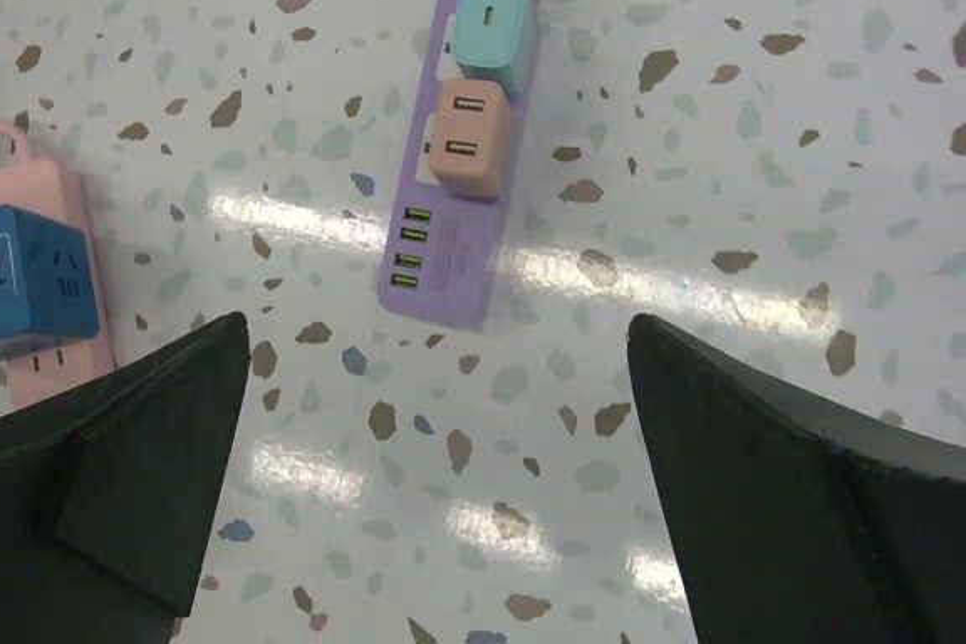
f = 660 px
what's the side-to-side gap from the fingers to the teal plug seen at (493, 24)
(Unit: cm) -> right 2.2 centimetres
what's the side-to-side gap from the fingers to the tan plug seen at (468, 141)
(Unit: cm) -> right 1.1 centimetres
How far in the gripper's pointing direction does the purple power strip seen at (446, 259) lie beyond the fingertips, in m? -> 0.108 metres
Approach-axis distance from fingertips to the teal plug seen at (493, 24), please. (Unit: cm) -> 15.8 centimetres
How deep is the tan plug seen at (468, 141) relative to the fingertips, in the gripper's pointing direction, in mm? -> 116 millimetres
